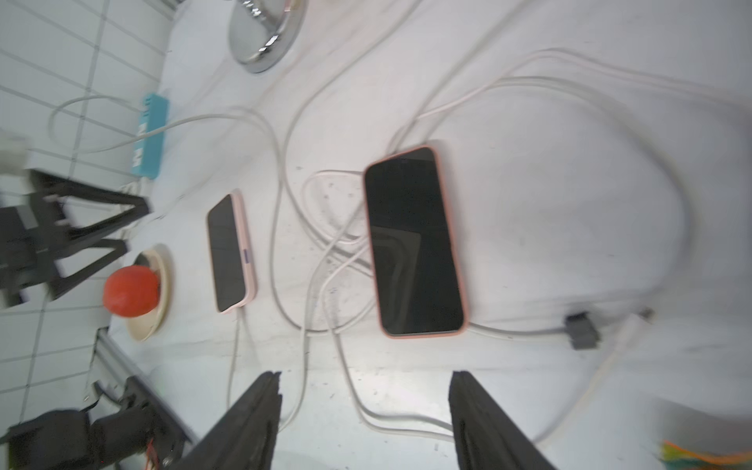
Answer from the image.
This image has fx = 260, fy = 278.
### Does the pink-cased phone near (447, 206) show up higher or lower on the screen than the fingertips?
In the photo, the pink-cased phone near (447, 206) appears higher than the fingertips.

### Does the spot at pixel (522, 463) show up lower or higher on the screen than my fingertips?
In the picture, the spot at pixel (522, 463) appears lower than the fingertips.

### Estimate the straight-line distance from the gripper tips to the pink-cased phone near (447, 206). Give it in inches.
The Euclidean distance from the gripper fingertips to the pink-cased phone near (447, 206) is 6.3in.

